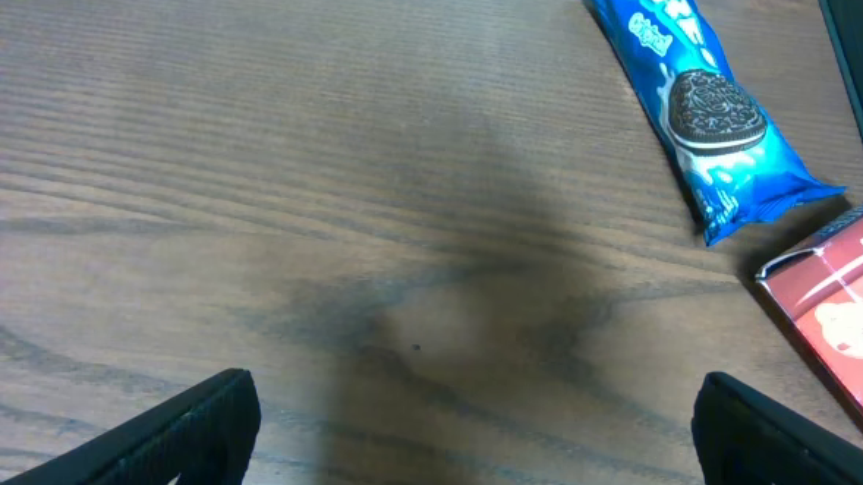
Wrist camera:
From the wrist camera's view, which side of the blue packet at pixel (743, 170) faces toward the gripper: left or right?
Left
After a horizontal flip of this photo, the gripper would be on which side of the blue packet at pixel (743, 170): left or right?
Right
